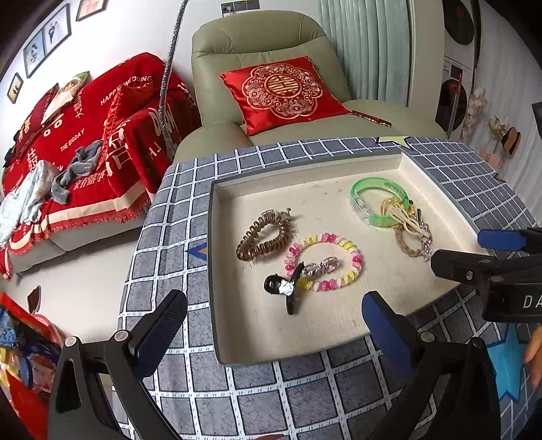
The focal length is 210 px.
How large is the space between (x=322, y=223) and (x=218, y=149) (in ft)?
1.336

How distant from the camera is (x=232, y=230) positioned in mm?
235

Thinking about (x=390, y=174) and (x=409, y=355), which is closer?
(x=409, y=355)

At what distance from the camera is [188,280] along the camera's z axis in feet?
0.668

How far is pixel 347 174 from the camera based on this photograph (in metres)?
0.278

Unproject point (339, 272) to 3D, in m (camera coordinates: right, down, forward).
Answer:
(0.061, 0.039, 0.185)

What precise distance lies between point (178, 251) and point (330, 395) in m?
0.216

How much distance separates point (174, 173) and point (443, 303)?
441 millimetres

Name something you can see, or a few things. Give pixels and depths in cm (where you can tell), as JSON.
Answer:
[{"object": "shallow cream tray", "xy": [236, 325], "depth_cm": 16.4}, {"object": "red cushion", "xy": [284, 91], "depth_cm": 65.7}, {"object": "sparkly clip", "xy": [322, 266], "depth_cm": 17.7}, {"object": "green bangle", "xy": [379, 201]}, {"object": "red throw", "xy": [84, 142]}, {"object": "brown spiral hair tie", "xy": [262, 237]}]

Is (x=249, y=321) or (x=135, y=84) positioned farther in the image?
(x=135, y=84)

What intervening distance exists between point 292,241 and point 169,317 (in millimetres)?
152

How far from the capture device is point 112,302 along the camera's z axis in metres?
0.785

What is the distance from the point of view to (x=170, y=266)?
0.216 metres

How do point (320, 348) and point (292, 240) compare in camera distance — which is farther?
point (292, 240)

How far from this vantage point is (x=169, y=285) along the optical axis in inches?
7.92

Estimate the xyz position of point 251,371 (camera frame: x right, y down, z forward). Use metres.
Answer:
(-0.018, 0.112, 0.140)

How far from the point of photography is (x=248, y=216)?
0.247 m

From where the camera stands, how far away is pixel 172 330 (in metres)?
0.084
